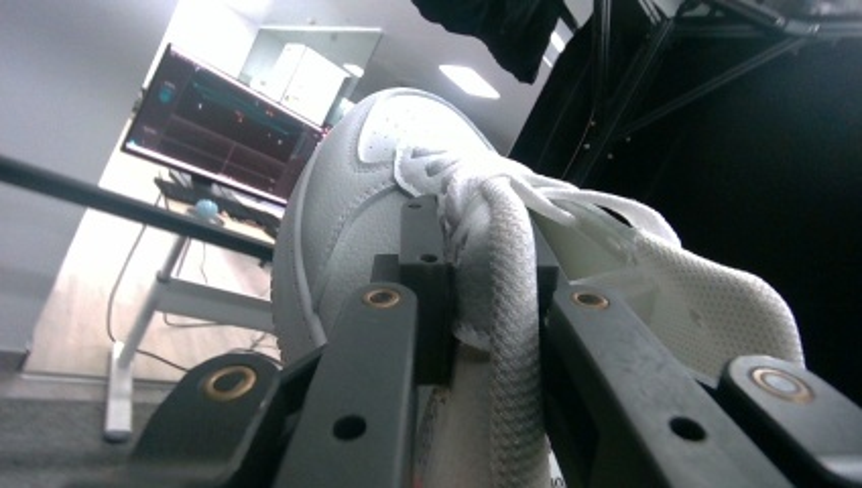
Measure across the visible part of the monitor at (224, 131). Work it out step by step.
Actual size ≈ 34.0 cm
Edge pixels: (201, 178), (245, 89)
Size in pixels = √((245 − 201)² + (178 − 89)²) = 99 px
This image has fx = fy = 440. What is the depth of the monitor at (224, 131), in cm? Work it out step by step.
Depth = focal length × actual size ÷ size in pixels = 440 × 34.0 ÷ 99 = 151.1 cm
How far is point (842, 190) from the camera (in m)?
1.103
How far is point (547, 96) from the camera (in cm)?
160.8
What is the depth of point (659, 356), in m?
0.064
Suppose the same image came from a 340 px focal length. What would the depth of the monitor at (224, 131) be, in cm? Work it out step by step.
Depth = focal length × actual size ÷ size in pixels = 340 × 34.0 ÷ 99 = 116.8 cm
